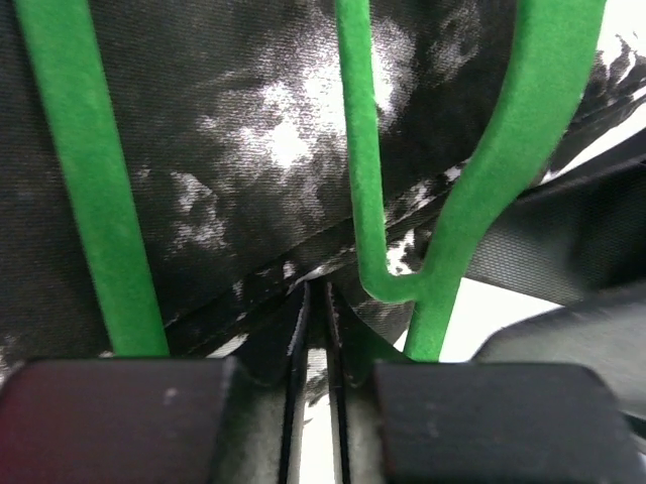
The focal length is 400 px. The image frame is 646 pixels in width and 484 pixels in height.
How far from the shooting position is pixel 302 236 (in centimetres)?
13.1

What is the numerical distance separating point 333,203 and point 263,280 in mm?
34

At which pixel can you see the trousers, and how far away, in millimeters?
(252, 131), 114 millimeters

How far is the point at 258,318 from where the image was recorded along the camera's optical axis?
133 mm

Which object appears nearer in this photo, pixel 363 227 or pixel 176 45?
pixel 176 45

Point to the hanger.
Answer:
(91,202)

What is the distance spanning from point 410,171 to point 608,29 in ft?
0.347

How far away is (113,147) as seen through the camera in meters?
0.093

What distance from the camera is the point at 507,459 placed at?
0.030m

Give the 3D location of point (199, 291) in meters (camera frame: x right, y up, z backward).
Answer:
(-0.038, -0.014, -0.119)

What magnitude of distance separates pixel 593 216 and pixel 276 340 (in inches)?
3.87

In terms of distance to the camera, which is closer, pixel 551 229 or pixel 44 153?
pixel 44 153

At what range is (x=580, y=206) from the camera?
0.114m

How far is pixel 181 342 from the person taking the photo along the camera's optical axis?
0.122 metres

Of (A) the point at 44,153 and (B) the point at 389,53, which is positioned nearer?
(A) the point at 44,153

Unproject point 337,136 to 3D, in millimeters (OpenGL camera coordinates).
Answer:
(4, 34, -126)

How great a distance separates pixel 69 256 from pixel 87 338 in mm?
24

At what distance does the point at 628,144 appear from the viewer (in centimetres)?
11.7

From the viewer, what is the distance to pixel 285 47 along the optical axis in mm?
112
